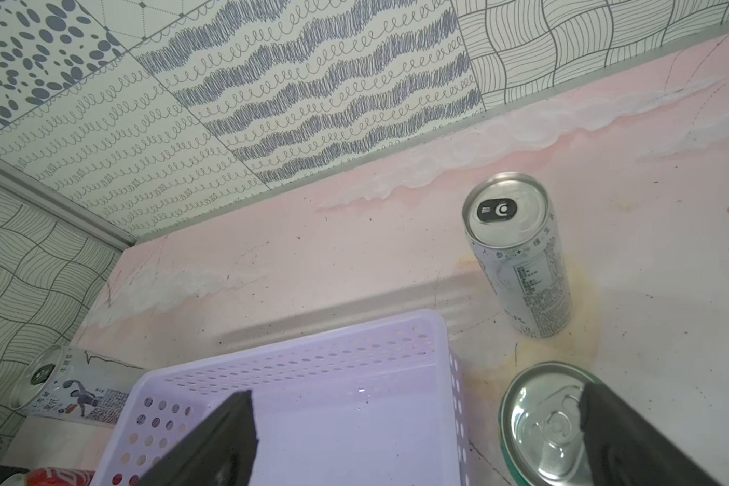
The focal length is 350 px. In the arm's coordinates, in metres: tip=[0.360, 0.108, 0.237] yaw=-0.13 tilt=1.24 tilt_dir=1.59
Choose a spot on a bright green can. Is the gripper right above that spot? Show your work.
Bright green can: pixel (542, 446)
Going straight down, the gripper lands at: (508, 473)
Error right in the image: about 0.019 m
Error up in the image: about 0.009 m
Image right, in the arm's axes = (cos(yaw), sin(yaw)) = (cos(-0.13), sin(-0.13)) = (0.992, -0.130)
Image up, in the arm's axes = (-sin(yaw), cos(yaw)) = (0.130, 0.992)
Move = error right * image right + error up * image up = 0.019 * (0.992, -0.130) + 0.009 * (0.130, 0.992) = (0.020, 0.006) m
Target = tip + move = (0.360, 0.108) + (0.020, 0.006) = (0.380, 0.114) m
Distance to move = sqrt(0.020^2 + 0.006^2) = 0.021 m
Lined up (within 0.02 m)? 0.021 >= 0.02, so no
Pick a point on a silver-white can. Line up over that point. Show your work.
Silver-white can: pixel (508, 212)
Going straight down, the gripper lands at: (508, 473)
Error right in the image: about 0.029 m
Error up in the image: about 0.117 m
Image right, in the arm's axes = (cos(yaw), sin(yaw)) = (cos(-0.13), sin(-0.13)) = (0.992, -0.130)
Image up, in the arm's axes = (-sin(yaw), cos(yaw)) = (0.130, 0.992)
Move = error right * image right + error up * image up = 0.029 * (0.992, -0.130) + 0.117 * (0.130, 0.992) = (0.044, 0.112) m
Target = tip + move = (0.360, 0.108) + (0.044, 0.112) = (0.404, 0.220) m
Distance to move = sqrt(0.044^2 + 0.112^2) = 0.120 m
Lined up before moving (within 0.02 m)? 0.120 >= 0.02, so no
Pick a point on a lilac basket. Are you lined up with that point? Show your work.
Lilac basket: pixel (359, 412)
Going straight down, the gripper lands at: (508, 473)
Error right in the image: about -0.154 m
Error up in the image: about 0.065 m
Image right, in the arm's axes = (cos(yaw), sin(yaw)) = (cos(-0.13), sin(-0.13)) = (0.992, -0.130)
Image up, in the arm's axes = (-sin(yaw), cos(yaw)) = (0.130, 0.992)
Move = error right * image right + error up * image up = -0.154 * (0.992, -0.130) + 0.065 * (0.130, 0.992) = (-0.144, 0.084) m
Target = tip + move = (0.360, 0.108) + (-0.144, 0.084) = (0.216, 0.192) m
Distance to move = sqrt((-0.144)^2 + 0.084^2) = 0.167 m
Lined up (within 0.02 m)? 0.167 >= 0.02, so no
